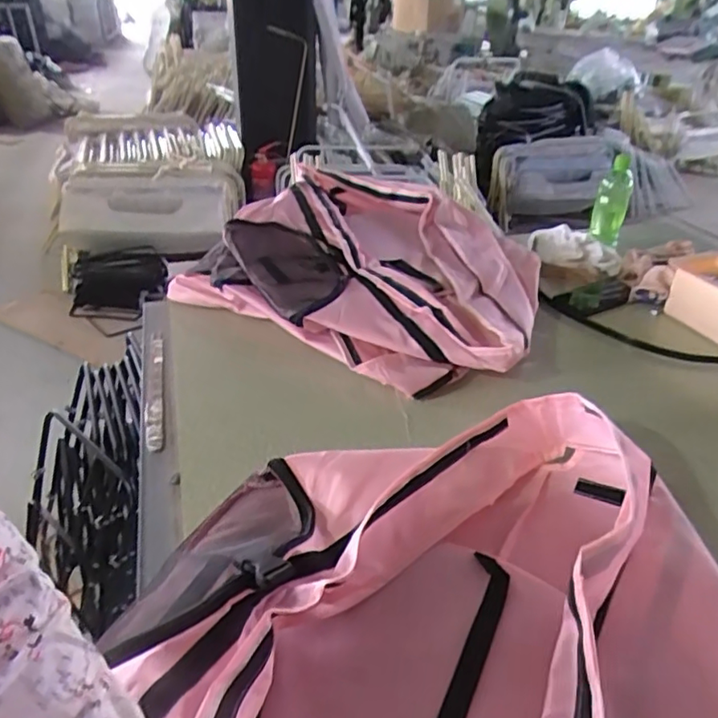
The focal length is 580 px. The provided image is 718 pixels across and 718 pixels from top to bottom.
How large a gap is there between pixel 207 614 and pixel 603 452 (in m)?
0.440

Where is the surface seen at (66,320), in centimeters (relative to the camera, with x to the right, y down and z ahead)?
(-120.3, -15.7, 237.2)

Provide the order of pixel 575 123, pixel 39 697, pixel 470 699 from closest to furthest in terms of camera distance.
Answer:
pixel 39 697
pixel 470 699
pixel 575 123

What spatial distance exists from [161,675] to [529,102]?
255.1 cm

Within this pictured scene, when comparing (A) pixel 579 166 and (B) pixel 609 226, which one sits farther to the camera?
(A) pixel 579 166

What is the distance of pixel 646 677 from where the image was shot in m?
0.451

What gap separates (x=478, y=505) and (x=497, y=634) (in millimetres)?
139

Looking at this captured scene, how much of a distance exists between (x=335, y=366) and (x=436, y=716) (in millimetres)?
494

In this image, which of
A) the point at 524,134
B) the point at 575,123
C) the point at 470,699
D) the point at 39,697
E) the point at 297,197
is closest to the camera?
the point at 39,697

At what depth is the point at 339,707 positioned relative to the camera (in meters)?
0.431

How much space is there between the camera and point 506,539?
59.1cm

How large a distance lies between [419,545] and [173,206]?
7.995ft

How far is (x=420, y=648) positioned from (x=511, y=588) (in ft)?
0.328

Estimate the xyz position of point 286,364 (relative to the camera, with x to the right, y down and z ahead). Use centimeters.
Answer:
(-11.5, 0.8, 90.9)

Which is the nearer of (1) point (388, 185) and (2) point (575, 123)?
(1) point (388, 185)

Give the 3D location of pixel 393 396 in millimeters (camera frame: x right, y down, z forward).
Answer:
(48, 51, 788)

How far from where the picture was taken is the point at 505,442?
25.72 inches

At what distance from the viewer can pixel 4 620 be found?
276 mm

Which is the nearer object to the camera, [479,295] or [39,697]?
[39,697]

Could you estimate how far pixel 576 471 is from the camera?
0.641 metres

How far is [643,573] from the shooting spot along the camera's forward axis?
50.2cm

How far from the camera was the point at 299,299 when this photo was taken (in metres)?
0.862

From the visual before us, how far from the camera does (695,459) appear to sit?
71.0 cm
